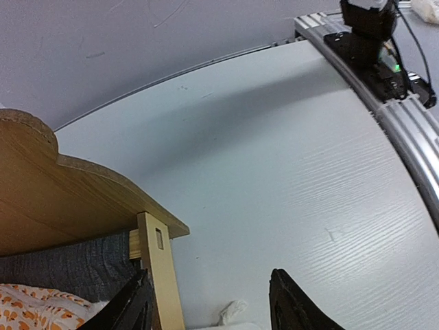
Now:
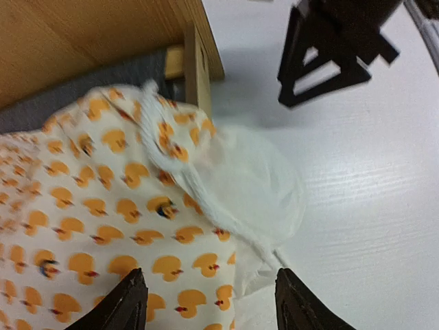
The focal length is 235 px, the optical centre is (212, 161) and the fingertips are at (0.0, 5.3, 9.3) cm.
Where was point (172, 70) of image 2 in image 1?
[134, 250]
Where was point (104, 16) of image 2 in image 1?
[67, 212]
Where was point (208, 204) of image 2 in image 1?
out of view
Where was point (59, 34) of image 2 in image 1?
[36, 221]
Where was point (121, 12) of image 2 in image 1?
[79, 209]
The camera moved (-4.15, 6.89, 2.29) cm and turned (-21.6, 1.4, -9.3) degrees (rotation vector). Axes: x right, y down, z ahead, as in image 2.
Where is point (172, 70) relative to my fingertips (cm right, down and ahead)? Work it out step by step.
In image 1: (134, 250)
Lens distortion: too large to triangulate
Depth by eye ≈ 20.0 cm
Right of the camera ≈ -3.7 cm
Down from the camera ≈ -8.2 cm
From the fingertips = (right, down, depth) − fingertips = (-3.7, -8.2, 20.0) − (0.0, 5.3, 9.3) = (-3.7, -13.5, 10.7) cm
Is that point where the fingertips would close? no
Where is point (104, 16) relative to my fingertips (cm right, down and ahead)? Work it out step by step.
In image 1: (67, 212)
Lens distortion: too large to triangulate
Depth by eye ≈ 14.4 cm
Right of the camera ≈ -8.4 cm
Down from the camera ≈ -11.1 cm
From the fingertips = (right, down, depth) − fingertips = (-8.4, -11.1, 14.4) − (0.0, 5.3, 9.3) = (-8.4, -16.4, 5.1) cm
Is that point where the fingertips would close? no
